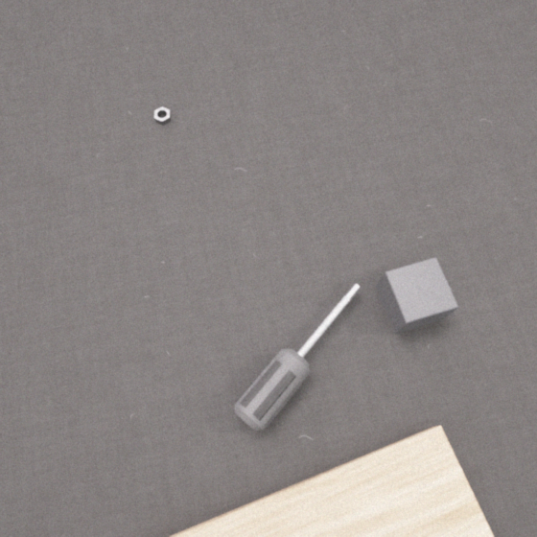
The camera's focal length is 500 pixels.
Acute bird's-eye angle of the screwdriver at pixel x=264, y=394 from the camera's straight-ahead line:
41°
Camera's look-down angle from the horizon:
70°
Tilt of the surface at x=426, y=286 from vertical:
90°
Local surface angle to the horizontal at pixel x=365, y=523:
0°
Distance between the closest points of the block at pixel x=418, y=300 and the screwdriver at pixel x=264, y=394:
1.1 centimetres
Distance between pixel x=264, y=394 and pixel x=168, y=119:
18.9 centimetres
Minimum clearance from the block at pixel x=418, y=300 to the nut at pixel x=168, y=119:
17.1 centimetres
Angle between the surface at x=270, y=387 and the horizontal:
8°
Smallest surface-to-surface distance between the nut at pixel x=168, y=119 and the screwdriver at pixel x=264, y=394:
16.2 centimetres
